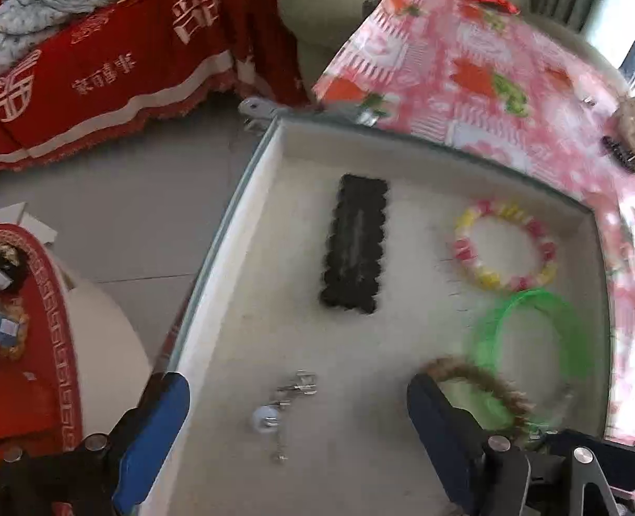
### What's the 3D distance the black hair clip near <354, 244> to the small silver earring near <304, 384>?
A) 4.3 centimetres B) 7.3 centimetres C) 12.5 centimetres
B

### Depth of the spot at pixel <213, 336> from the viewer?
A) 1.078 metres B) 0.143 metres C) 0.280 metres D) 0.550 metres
B

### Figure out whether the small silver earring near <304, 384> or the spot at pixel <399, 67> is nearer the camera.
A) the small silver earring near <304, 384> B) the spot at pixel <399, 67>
A

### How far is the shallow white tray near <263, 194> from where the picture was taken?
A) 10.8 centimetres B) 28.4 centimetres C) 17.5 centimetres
C

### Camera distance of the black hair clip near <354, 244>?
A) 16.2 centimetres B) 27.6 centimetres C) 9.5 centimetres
A

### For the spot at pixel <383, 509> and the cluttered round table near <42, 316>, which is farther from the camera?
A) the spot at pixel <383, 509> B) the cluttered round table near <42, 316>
B

